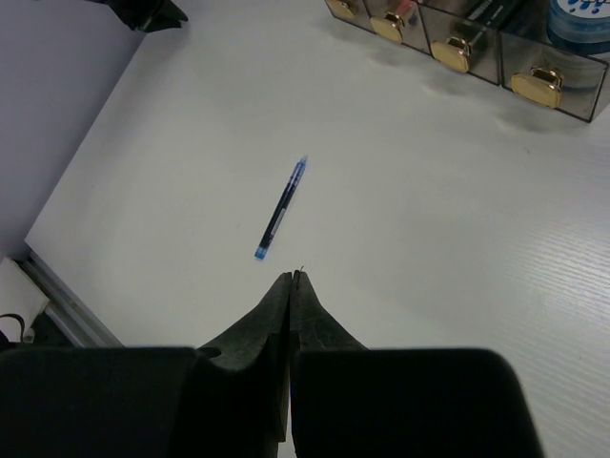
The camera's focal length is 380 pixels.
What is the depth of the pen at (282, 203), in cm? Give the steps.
Actual size ≈ 12.1 cm
Edges: (257, 259), (305, 157)
Apparent size = √((305 − 257)² + (259 − 157)²) = 113 px
Distance = focal length × actual size ÷ apparent size = 380 × 12.1 ÷ 113 = 40.7 cm
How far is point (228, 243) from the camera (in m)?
0.42
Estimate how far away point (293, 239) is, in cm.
38.1
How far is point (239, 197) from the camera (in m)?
0.43
